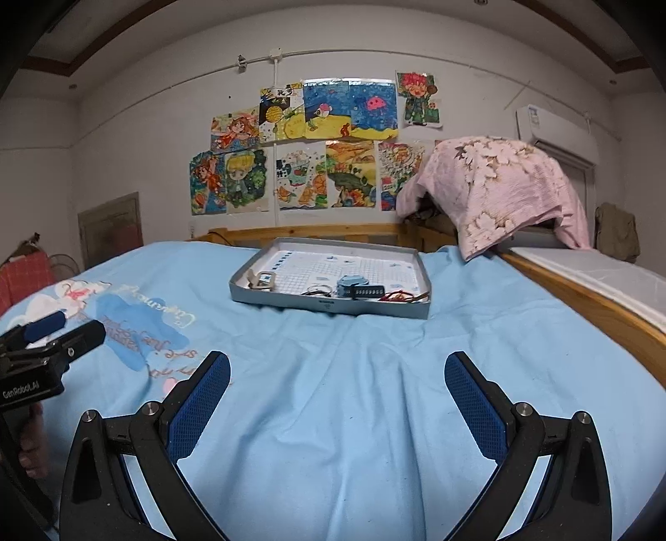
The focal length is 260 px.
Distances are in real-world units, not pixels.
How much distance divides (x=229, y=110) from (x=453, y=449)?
1.653 m

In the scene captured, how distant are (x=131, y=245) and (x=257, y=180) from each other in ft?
3.608

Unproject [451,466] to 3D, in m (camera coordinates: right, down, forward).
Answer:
(0.082, 0.131, 0.132)

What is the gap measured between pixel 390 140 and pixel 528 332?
1.256m

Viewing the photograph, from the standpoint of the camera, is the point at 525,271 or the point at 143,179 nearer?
the point at 525,271

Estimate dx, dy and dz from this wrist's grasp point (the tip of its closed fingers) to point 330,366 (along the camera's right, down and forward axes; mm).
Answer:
(-6, 59, 149)

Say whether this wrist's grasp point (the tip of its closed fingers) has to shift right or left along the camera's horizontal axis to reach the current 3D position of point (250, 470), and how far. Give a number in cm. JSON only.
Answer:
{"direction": "left", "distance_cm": 6.5}

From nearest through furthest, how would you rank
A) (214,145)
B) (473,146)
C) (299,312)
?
(299,312)
(473,146)
(214,145)

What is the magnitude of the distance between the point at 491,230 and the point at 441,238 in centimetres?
43.7

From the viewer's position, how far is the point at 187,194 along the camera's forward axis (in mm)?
1301

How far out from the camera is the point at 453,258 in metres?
0.537

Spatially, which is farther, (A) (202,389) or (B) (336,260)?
(B) (336,260)

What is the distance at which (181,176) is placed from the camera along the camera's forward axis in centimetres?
126.7

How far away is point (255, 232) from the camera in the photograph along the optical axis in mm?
1324

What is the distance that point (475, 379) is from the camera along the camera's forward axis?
0.079 m

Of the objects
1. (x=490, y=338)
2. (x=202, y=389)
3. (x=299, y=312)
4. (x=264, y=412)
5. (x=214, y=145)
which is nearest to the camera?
(x=202, y=389)

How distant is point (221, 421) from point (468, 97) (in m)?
1.745

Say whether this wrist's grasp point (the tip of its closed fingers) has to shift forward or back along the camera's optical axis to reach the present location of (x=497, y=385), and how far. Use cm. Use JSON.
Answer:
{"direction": "back", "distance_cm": 5.6}

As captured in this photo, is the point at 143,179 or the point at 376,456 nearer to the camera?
the point at 376,456

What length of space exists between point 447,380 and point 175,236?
1692mm

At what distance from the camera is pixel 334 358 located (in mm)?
291

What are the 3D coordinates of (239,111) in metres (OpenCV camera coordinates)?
(-0.546, -0.969, 1.151)

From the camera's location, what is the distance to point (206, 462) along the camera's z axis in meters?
0.144

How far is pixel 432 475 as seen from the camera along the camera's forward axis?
0.130 m

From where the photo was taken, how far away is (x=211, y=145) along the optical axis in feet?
3.978

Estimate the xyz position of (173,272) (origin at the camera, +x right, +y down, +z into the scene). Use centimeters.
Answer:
(-33.3, -1.7, 45.3)

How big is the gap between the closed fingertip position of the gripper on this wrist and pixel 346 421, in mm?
111
